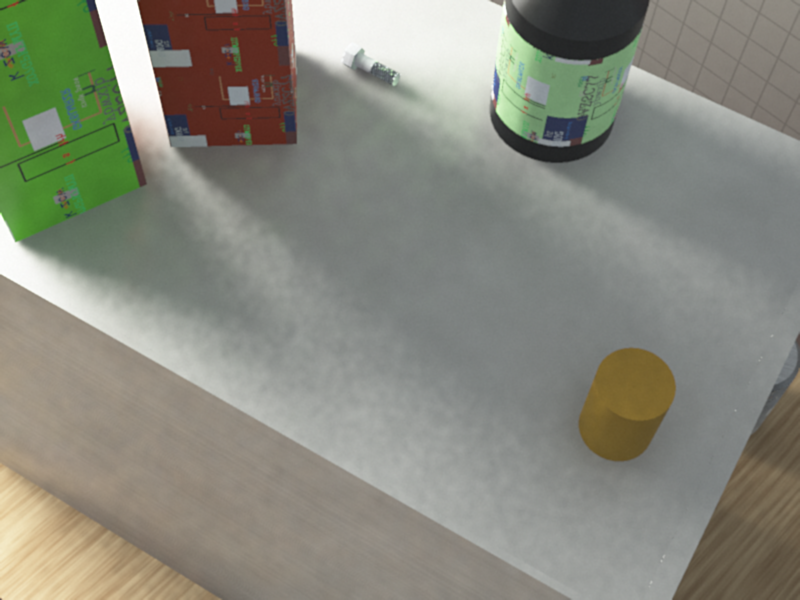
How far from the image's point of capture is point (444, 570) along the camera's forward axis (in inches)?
23.11

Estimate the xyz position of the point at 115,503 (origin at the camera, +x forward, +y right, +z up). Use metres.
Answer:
(0.900, -0.215, -0.154)

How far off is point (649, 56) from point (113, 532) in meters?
0.753

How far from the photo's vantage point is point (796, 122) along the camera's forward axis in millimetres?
1199

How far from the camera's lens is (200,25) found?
1.814 feet

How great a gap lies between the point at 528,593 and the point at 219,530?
29.7 cm

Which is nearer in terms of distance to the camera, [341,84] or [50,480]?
[341,84]

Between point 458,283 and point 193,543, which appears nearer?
point 458,283

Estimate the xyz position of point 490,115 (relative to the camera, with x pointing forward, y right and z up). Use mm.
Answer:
(648, 49, 101)

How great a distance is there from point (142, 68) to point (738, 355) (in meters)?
0.354

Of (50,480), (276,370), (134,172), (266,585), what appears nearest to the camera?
(276,370)

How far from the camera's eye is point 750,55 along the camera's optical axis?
118.7 centimetres

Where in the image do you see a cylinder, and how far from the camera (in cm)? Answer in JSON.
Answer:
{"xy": [626, 404], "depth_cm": 51.4}

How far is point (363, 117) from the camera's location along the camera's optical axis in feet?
2.122

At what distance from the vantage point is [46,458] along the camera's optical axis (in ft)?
2.972

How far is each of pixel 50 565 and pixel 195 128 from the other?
0.517 m

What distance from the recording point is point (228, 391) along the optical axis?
0.565 metres

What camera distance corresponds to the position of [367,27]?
26.71 inches
